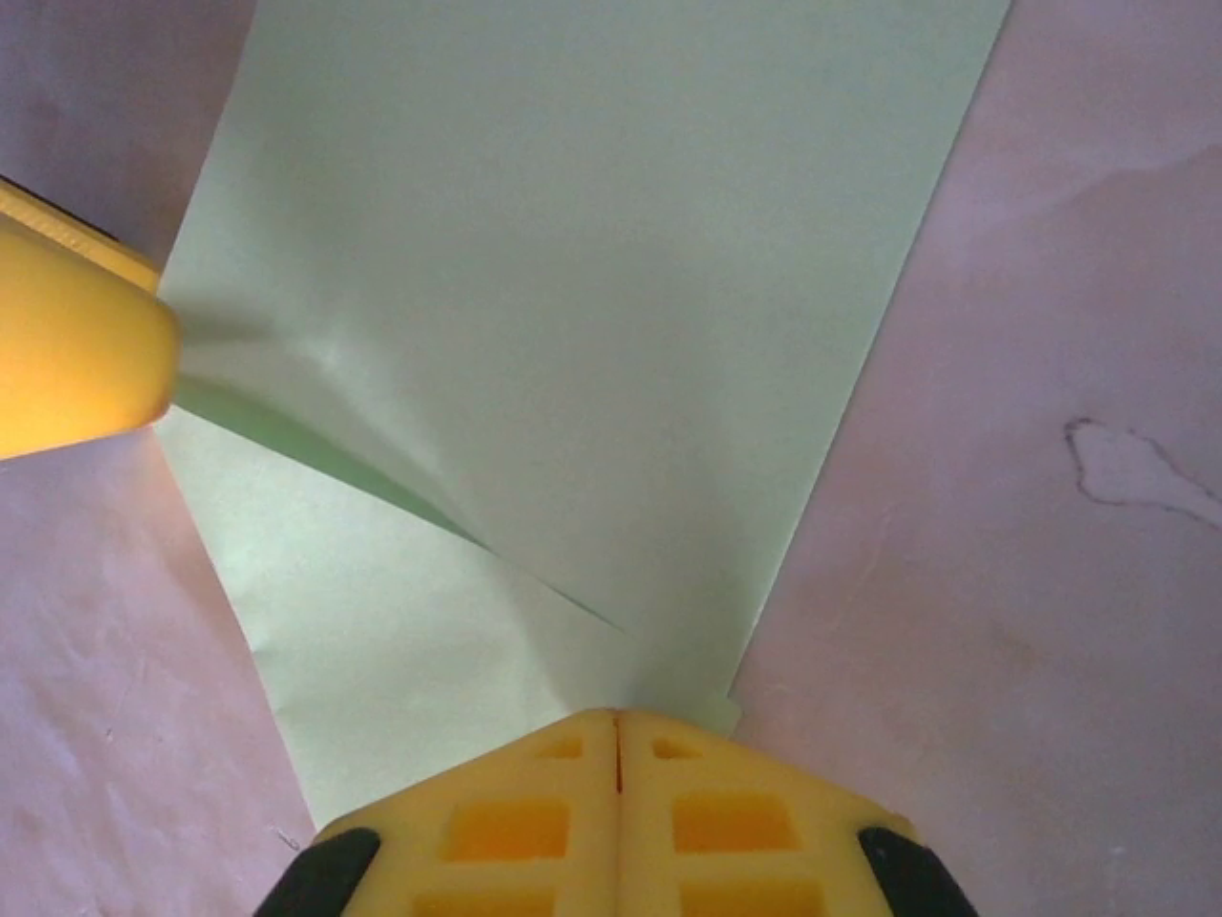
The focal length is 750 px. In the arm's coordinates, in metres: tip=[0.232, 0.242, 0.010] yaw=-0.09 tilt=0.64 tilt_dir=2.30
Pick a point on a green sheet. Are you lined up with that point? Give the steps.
Green sheet: pixel (541, 268)
Spot straight below the gripper: (623, 744)
Gap right in the picture: about -0.012 m
Gap up in the picture: about 0.061 m
Picture right, in the arm's axes = (cos(yaw), sin(yaw)) = (cos(-0.09), sin(-0.09)) = (0.996, -0.090)
Picture up, in the arm's axes = (-sin(yaw), cos(yaw)) = (0.090, 0.996)
Move = gap right * picture right + gap up * picture up = -0.012 * (0.996, -0.090) + 0.061 * (0.090, 0.996) = (-0.006, 0.062) m
Goal = tip + move = (0.232, 0.242) + (-0.006, 0.062) = (0.226, 0.304) m
Distance to move = sqrt((-0.006)^2 + 0.062^2) = 0.062 m
Lined up (within 0.02 m)? 0.062 >= 0.02, so no
